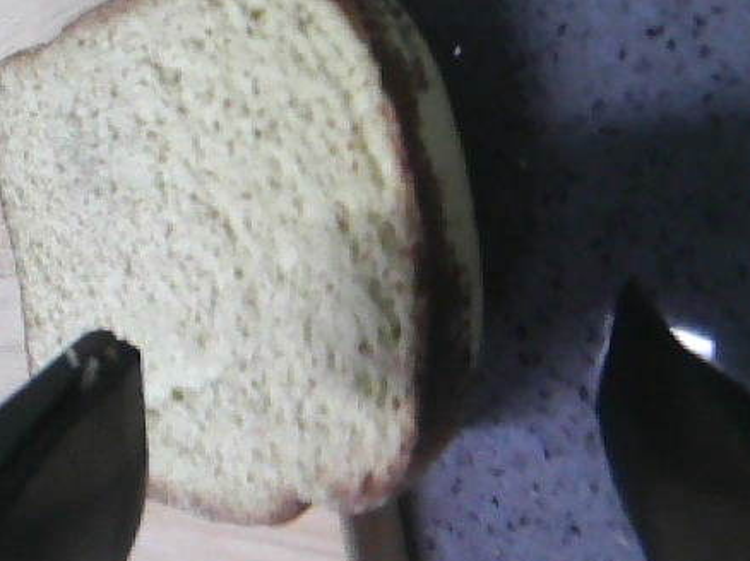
<question>In which horizontal direction must the bread be translated to be centred in the frame?</question>
<answer>right</answer>
<question>After the gripper moves 9.1cm in its pointing direction, are the fingertips short of the point level with the bread?</question>
<answer>No</answer>
